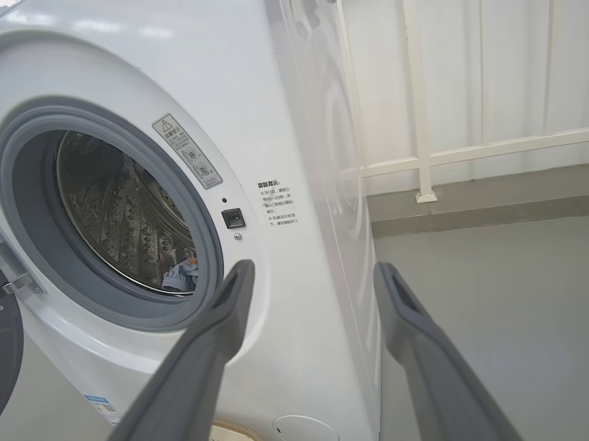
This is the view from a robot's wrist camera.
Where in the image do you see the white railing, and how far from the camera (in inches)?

465,153, 31.1 inches

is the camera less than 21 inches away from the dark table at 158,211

I can't answer that: there isn't a dark table in the photo.

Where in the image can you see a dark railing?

The camera can't see the dark railing from here.

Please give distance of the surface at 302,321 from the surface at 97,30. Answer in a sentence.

From the surface at 302,321 to the surface at 97,30 it is 11.9 inches.

